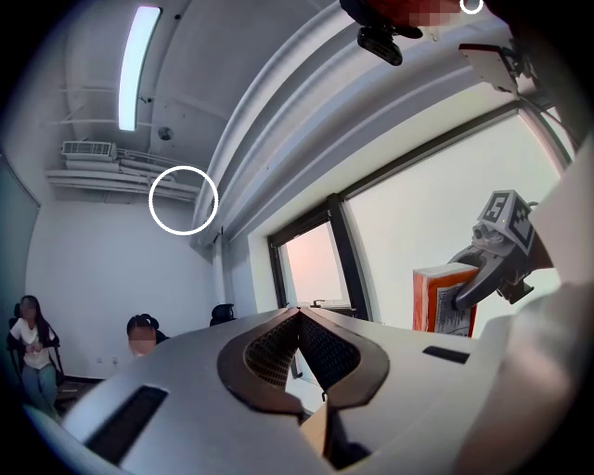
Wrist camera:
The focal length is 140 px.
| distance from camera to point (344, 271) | 941 mm |
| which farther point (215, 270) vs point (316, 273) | Point (215, 270) |
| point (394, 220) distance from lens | 814 mm |
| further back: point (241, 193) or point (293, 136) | Point (241, 193) |
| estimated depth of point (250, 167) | 864 mm |
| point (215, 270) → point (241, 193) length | 1200 mm |
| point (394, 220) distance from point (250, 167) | 1019 mm |
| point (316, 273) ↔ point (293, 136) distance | 1090 mm |
